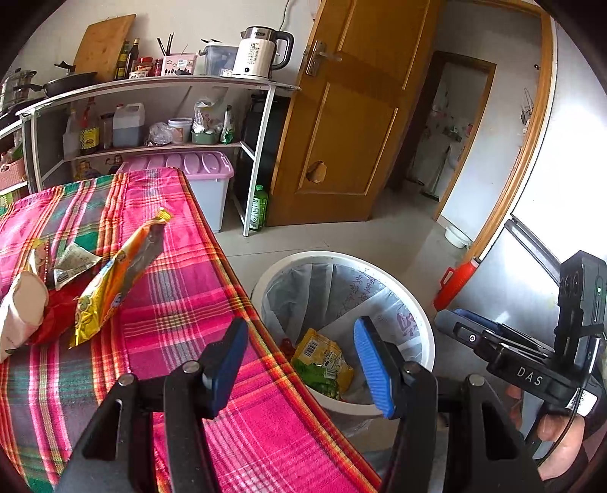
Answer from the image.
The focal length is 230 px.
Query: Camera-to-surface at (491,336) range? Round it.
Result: roughly 0.11 meters
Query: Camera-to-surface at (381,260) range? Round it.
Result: roughly 1.28 meters
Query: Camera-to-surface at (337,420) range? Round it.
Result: roughly 0.19 meters
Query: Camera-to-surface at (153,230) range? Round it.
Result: roughly 0.14 meters
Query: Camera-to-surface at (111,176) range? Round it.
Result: roughly 0.30 meters
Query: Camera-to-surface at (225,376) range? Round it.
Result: roughly 0.08 meters
